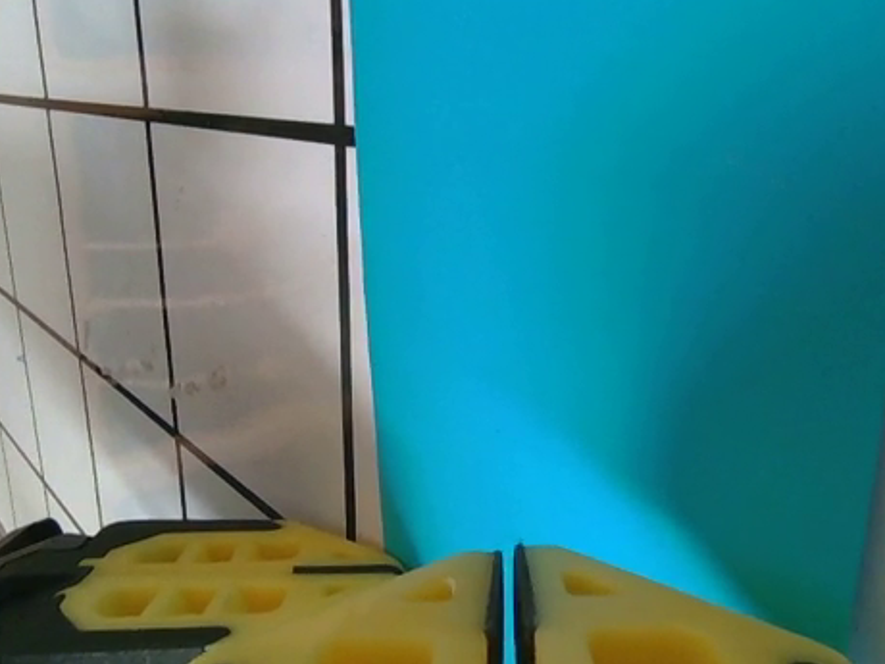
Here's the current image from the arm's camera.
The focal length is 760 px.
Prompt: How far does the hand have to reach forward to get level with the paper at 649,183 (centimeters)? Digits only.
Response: 2.7

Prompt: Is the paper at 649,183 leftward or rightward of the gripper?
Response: right

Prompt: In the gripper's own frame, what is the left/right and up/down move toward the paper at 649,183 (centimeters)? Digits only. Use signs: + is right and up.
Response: (1.8, 4.3)

